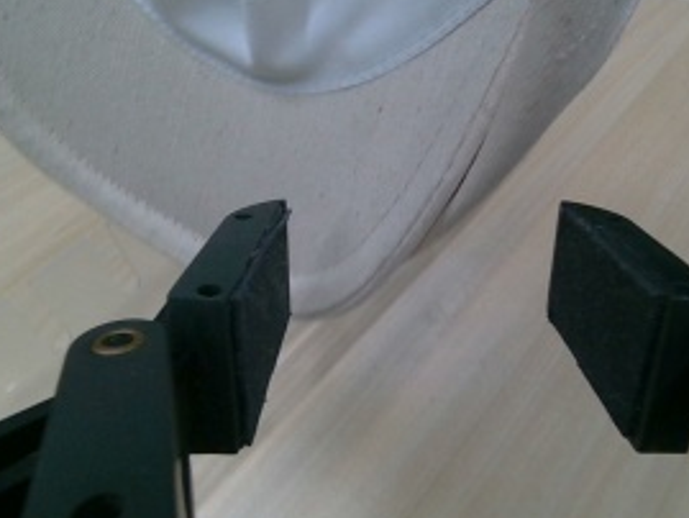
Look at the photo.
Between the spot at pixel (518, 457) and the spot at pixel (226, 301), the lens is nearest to the spot at pixel (226, 301).
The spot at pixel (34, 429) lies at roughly 7.1 cm from the camera.
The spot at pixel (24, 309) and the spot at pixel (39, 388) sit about 4.4 cm from each other.
